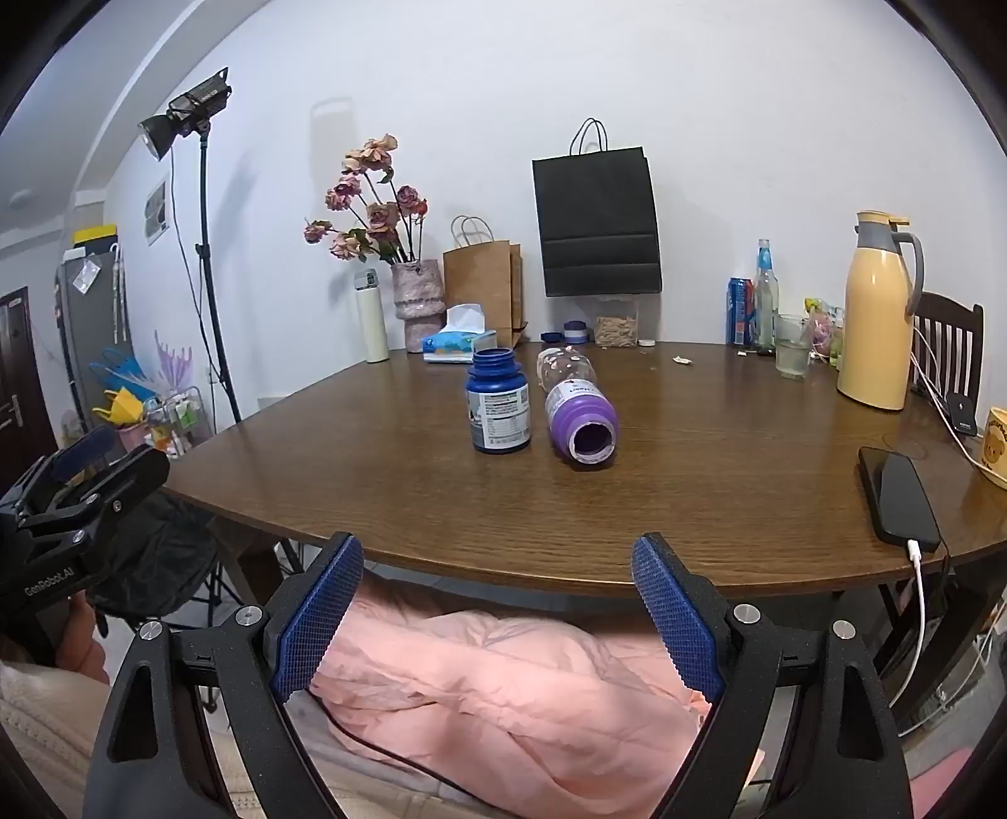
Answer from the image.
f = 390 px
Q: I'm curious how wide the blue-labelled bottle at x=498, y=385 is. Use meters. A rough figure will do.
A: Roughly 0.06 meters.
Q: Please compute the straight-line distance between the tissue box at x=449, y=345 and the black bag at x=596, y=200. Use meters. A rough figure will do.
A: Somewhere around 0.44 meters.
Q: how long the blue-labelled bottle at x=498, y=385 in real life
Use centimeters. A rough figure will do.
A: About 10 centimeters.
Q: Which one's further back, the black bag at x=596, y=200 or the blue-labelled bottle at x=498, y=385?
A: The black bag sits farther back.
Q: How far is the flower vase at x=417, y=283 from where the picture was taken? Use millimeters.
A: Maybe 893 millimeters.
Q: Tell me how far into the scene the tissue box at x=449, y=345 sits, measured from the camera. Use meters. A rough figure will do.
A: Somewhere near 0.79 meters.
